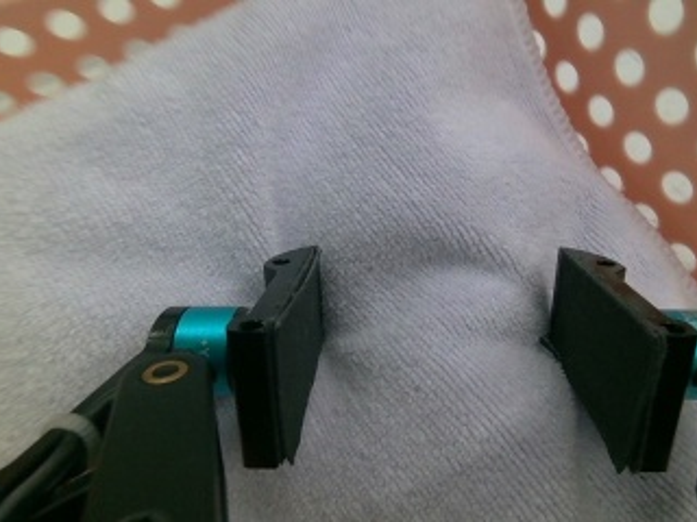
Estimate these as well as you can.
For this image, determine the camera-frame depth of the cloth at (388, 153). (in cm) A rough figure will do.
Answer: 12 centimetres
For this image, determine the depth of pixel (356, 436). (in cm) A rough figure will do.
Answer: 10 centimetres
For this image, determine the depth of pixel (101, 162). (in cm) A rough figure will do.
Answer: 13 centimetres
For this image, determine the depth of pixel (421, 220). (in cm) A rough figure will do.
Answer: 11 centimetres
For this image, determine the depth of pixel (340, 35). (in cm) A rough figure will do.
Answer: 14 centimetres
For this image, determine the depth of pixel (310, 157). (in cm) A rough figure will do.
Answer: 12 centimetres
